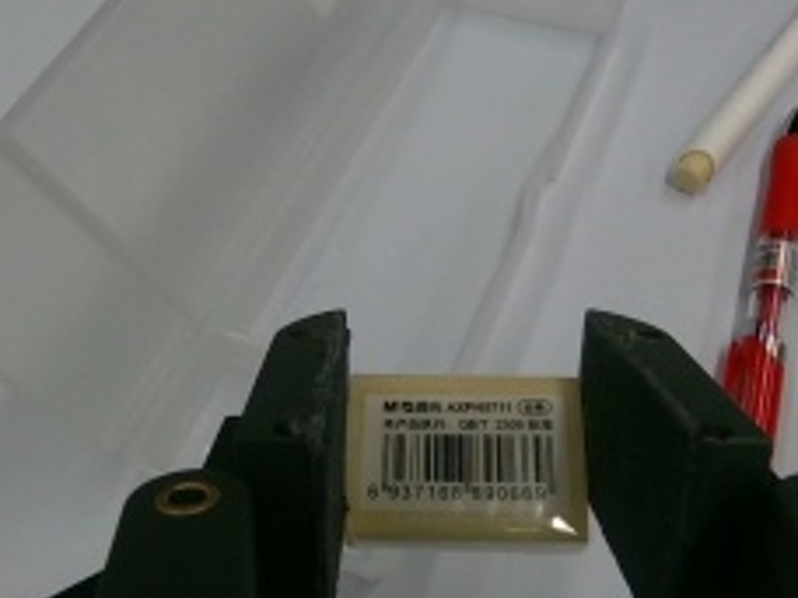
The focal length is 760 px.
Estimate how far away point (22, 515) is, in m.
0.209
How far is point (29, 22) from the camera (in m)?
0.319
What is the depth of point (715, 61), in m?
0.266
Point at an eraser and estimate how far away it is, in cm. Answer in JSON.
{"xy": [467, 459], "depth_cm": 8.8}
